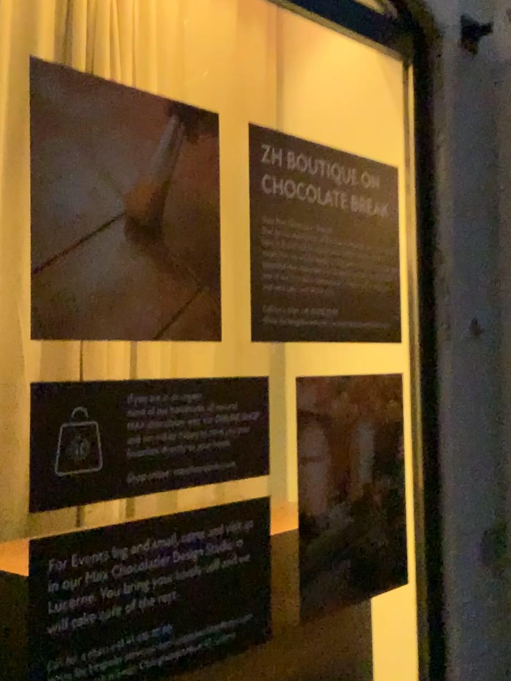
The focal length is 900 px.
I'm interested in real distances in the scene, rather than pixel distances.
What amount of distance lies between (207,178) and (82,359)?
0.50 meters

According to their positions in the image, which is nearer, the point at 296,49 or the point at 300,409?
the point at 300,409

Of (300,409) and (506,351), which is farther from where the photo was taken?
(506,351)

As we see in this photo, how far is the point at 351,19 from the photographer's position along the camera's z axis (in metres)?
2.43

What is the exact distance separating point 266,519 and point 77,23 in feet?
4.80

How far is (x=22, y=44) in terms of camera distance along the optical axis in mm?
2427

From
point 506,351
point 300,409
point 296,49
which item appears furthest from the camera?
point 296,49

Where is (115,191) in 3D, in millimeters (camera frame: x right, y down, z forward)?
(-281, -300, 1815)

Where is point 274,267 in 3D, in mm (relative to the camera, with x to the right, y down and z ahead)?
(48, -178, 2172)

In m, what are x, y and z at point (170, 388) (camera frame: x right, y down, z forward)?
(-0.18, 0.10, 1.91)

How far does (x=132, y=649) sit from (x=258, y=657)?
1.46 feet

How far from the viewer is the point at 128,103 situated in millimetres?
1841

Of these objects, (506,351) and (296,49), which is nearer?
(506,351)

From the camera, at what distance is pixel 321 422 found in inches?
89.9

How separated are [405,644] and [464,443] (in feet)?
2.11

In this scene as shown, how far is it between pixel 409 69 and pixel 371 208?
0.50 meters

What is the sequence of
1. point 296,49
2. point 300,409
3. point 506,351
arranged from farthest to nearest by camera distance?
point 296,49
point 506,351
point 300,409

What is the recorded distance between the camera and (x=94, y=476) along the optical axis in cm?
176

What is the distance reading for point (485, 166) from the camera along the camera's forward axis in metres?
2.83

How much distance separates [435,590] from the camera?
2.65 m

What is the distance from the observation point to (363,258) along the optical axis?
2458 millimetres

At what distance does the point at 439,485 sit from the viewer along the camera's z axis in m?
2.65

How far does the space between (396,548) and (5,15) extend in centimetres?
174
